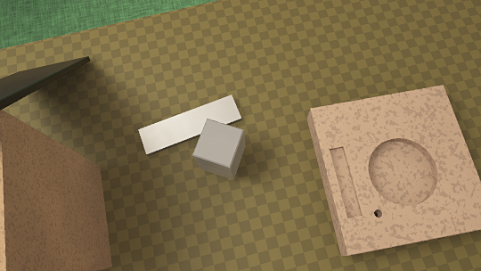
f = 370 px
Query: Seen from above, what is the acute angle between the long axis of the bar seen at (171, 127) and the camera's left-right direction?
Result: 22°.
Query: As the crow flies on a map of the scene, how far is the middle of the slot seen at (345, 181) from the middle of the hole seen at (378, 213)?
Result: 0.032 m.
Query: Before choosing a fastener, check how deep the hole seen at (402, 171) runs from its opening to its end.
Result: 0.008 m.
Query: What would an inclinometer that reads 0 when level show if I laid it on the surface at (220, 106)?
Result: 0°.
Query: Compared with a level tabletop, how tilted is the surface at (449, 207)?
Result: 0°.
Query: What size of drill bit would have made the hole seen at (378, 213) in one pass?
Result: 0.006 m.
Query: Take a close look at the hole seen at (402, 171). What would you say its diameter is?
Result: 0.051 m.
